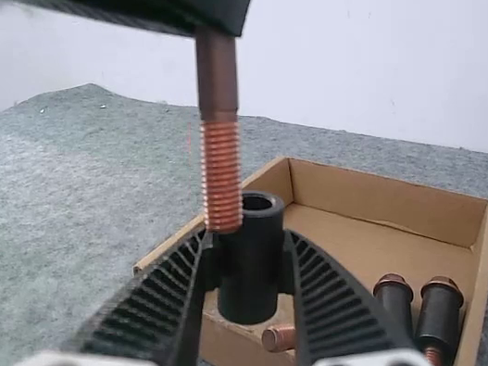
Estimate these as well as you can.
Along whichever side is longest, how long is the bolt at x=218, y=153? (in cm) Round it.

close to 5 cm

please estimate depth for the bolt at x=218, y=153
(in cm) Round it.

The camera is 10 cm from the bolt at x=218, y=153.

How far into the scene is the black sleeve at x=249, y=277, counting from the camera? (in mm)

109 mm or so.

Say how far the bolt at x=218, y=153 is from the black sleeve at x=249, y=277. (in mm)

Just about 36 mm.

